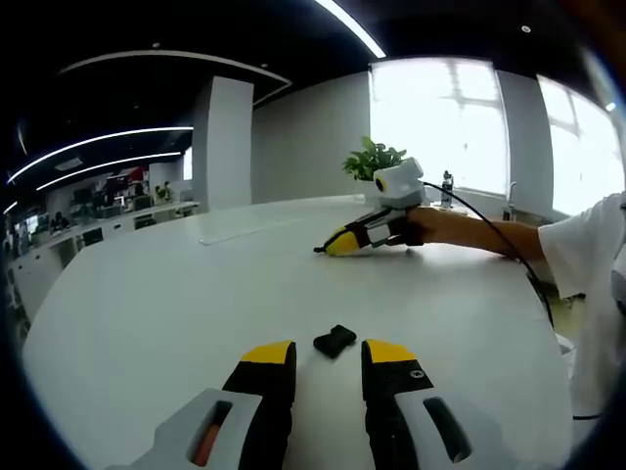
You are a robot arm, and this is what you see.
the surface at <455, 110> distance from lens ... 1.63m
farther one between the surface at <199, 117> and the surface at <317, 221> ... The surface at <199, 117>
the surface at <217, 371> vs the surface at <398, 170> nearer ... The surface at <217, 371>
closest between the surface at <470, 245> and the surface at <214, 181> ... The surface at <470, 245>
